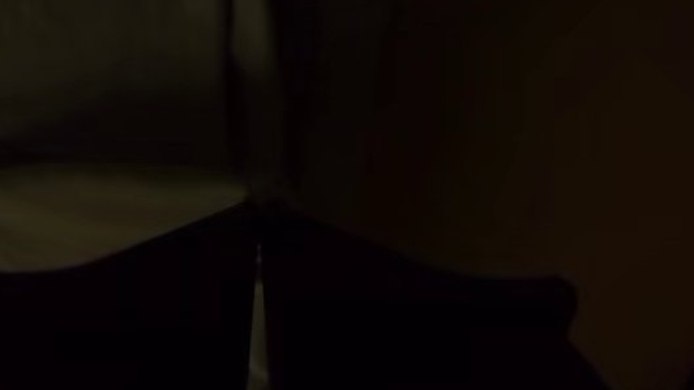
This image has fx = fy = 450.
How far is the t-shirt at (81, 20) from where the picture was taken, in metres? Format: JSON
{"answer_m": 0.139}
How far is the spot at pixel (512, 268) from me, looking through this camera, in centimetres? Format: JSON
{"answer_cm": 21.0}
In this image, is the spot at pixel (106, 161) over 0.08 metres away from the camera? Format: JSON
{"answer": true}
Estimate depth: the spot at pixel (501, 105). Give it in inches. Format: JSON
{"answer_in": 6.9}
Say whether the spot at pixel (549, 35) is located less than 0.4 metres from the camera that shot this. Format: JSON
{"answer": true}
